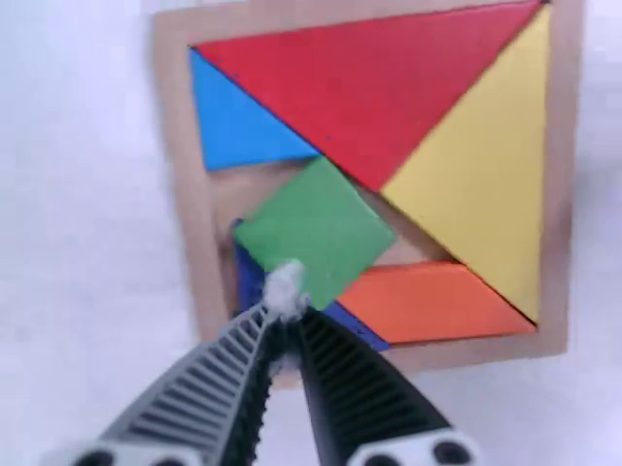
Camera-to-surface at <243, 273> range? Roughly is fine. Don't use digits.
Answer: Six inches
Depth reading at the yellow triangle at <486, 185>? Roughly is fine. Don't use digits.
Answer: Five inches
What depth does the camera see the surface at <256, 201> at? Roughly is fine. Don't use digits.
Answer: Six inches
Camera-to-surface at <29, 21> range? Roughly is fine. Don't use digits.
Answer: Five inches
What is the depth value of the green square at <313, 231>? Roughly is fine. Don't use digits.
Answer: Five inches
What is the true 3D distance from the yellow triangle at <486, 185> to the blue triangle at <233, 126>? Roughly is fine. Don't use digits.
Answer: Three inches
